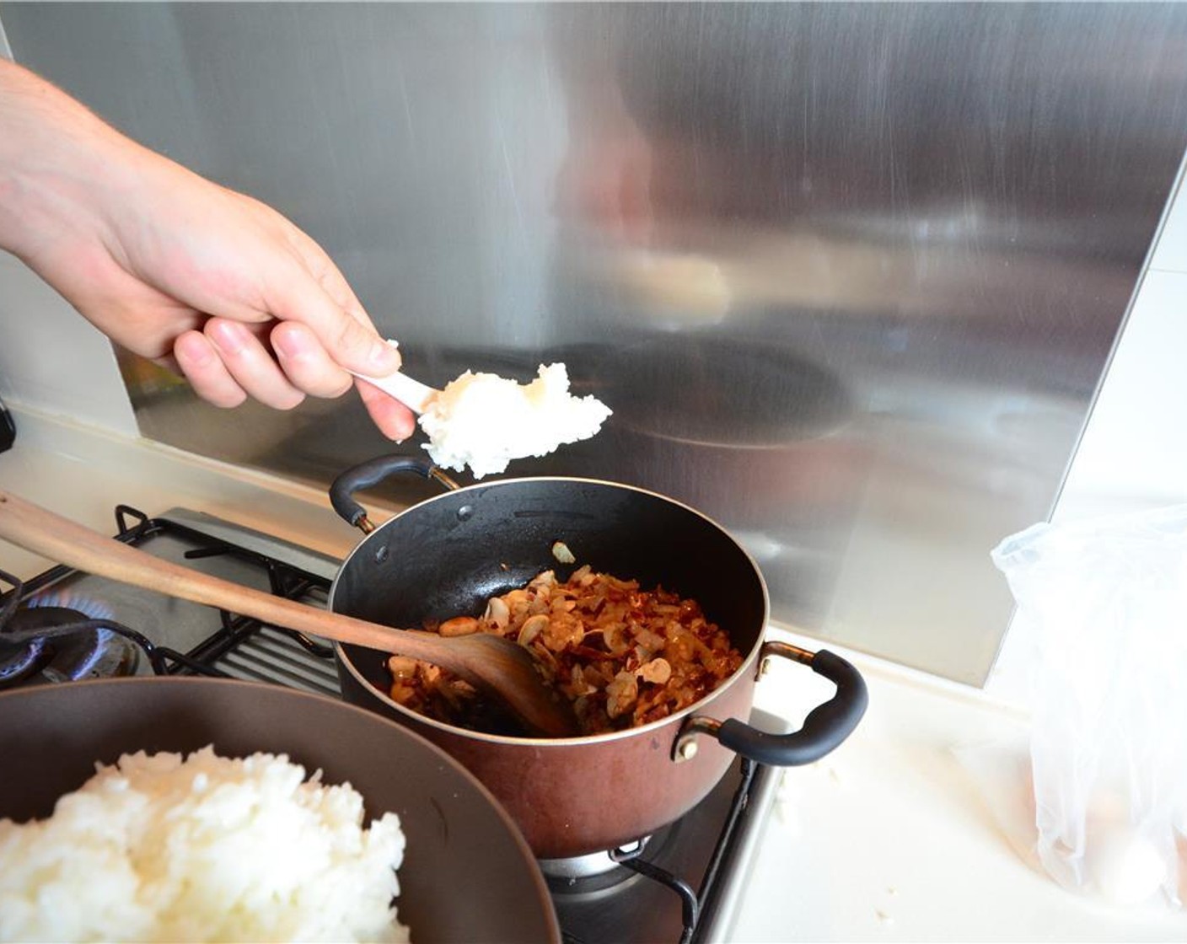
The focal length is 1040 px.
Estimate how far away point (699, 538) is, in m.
0.586
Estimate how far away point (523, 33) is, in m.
0.558
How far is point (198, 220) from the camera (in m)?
0.503
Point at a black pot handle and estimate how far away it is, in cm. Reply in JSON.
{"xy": [802, 740], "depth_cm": 42.2}
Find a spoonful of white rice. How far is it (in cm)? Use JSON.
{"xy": [497, 415], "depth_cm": 52.6}
